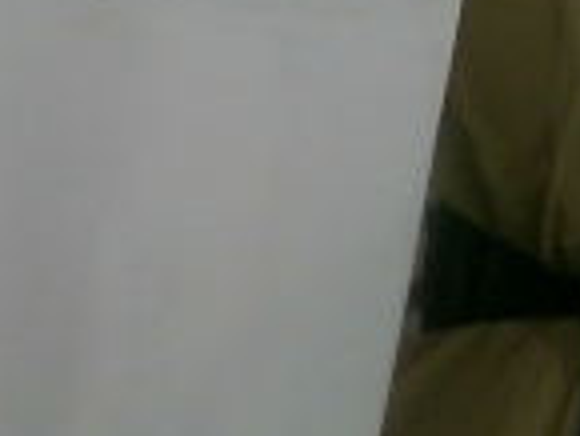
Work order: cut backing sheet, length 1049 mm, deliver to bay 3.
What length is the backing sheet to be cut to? The backing sheet is to be cut to 1049 mm.
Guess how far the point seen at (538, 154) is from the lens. About 17.9 in.
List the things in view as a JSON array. ["plain pale grey surface", "olive-brown fabric-like material", "dark band"]
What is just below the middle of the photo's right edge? It is a dark, nearly black band that narrows toward the right.
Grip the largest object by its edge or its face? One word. Edge
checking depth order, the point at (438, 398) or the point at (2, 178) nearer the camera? the point at (2, 178)
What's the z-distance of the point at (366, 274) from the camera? Close to 11.6 in.
